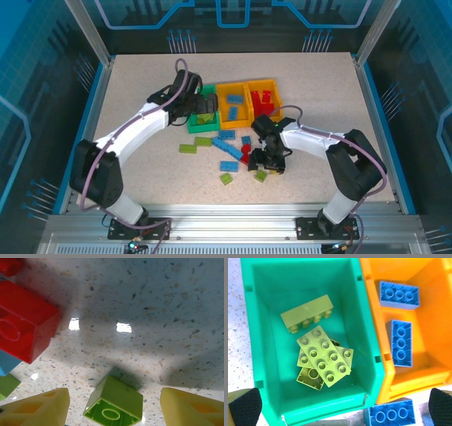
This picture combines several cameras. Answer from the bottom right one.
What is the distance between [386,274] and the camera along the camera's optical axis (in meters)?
0.25

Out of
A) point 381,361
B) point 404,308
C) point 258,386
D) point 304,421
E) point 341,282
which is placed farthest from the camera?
point 404,308

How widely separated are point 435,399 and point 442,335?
7.11 inches

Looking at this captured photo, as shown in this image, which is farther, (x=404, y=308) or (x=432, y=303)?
(x=404, y=308)

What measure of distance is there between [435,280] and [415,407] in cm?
18.3

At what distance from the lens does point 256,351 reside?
0.16 m

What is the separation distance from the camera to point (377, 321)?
18.4cm

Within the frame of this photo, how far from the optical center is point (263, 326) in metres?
0.18

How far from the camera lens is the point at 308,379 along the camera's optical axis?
0.720 ft

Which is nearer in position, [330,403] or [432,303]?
[330,403]

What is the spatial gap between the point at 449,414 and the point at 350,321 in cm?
16.2

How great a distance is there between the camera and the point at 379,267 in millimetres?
224

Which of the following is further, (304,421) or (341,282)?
(341,282)

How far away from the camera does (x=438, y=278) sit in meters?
0.23

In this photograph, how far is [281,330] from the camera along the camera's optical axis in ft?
0.78

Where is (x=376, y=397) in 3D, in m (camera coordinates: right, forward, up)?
(0.042, 0.206, -0.063)

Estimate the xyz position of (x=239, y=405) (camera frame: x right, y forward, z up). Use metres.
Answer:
(-0.043, 0.078, -0.027)

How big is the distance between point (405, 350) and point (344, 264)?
143mm

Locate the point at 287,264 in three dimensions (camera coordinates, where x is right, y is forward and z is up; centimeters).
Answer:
(-5.4, 17.9, 8.0)

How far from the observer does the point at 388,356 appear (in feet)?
0.59

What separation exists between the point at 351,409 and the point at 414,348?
13.6 centimetres

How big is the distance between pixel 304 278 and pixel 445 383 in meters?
0.23

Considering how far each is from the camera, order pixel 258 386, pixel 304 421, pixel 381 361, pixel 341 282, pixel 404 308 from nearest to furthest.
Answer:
pixel 258 386 → pixel 381 361 → pixel 304 421 → pixel 341 282 → pixel 404 308
